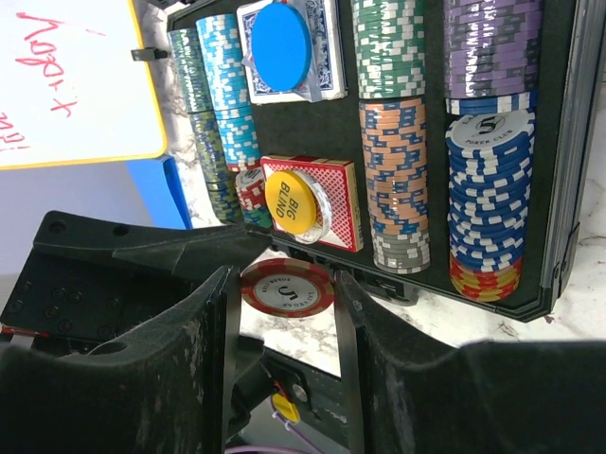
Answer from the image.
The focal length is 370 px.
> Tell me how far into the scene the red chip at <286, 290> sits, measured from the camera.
Roughly 15 centimeters from the viewpoint.
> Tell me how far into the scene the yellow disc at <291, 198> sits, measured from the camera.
Roughly 27 centimeters from the viewpoint.
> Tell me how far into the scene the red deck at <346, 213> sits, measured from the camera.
Roughly 26 centimeters from the viewpoint.
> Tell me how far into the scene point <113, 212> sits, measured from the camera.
Roughly 72 centimeters from the viewpoint.
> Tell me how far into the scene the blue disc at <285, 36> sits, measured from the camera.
Roughly 22 centimeters from the viewpoint.
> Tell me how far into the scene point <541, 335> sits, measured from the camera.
Roughly 26 centimeters from the viewpoint.
